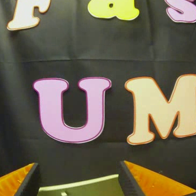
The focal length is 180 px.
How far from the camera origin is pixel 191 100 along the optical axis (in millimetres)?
621

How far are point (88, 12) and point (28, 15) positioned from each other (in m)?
0.274

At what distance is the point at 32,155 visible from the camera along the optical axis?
63.8 cm

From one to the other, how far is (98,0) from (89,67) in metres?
0.346

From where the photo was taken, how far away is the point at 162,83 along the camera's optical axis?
0.625 metres

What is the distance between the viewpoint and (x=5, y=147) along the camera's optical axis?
25.23 inches

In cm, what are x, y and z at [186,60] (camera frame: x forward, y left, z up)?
(61.8, -37.0, 16.4)

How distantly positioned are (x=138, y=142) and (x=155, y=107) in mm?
163

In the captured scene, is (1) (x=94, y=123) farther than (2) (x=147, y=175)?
Yes

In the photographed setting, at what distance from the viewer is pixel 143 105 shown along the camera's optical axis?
0.625 metres

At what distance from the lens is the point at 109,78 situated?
2.044 feet

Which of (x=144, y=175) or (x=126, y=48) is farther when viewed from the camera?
(x=126, y=48)

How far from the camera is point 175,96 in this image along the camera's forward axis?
0.623 metres

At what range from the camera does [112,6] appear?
2.033 ft

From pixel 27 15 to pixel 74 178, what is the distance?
83.6 cm

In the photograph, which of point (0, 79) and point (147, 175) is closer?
point (147, 175)

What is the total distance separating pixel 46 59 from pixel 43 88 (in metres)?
0.130

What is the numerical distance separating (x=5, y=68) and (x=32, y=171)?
0.642 m

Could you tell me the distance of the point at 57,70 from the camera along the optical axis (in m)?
0.625

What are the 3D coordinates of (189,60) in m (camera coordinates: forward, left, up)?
(0.617, -0.386, 0.168)

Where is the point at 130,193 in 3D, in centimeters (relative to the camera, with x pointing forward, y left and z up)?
(10.7, -2.6, -8.1)
